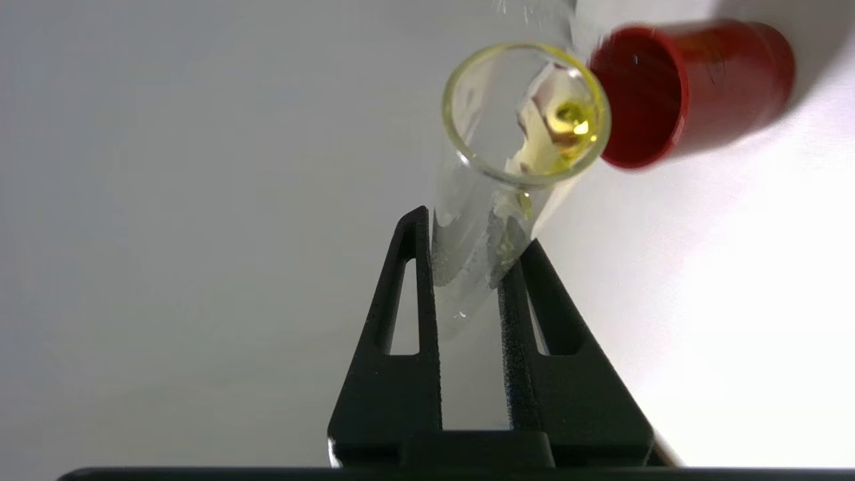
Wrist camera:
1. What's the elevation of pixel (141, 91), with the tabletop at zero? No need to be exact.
370 mm.
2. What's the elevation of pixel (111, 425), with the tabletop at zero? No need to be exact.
545 mm.
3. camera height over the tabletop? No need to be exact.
288 mm.
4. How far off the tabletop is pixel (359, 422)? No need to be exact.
285 mm.
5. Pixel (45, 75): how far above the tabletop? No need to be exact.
424 mm.
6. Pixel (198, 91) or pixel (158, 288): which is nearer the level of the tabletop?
Pixel (198, 91).
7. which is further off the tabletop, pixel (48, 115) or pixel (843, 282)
Pixel (48, 115).
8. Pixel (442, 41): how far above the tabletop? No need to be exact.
126 mm.
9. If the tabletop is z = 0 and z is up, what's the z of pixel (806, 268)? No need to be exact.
0 mm.
